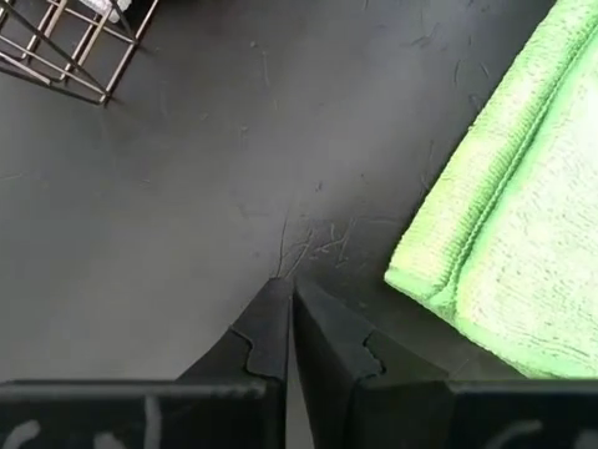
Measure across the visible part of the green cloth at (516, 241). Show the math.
Actual size ≈ 12.6 cm
Opposite edges: (516, 59), (516, 367)
Size in pixels = 367 − 59 = 308 px
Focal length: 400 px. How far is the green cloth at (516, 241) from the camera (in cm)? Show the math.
Distance = focal length × actual size / size in pixels = 400 × 12.6 / 308 = 16.4 cm
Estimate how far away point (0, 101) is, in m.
0.209
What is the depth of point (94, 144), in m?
0.199
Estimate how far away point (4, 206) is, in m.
0.205
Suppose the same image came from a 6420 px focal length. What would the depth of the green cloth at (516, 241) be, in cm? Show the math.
Distance = focal length × actual size / size in pixels = 6420 × 12.6 / 308 = 262.6 cm
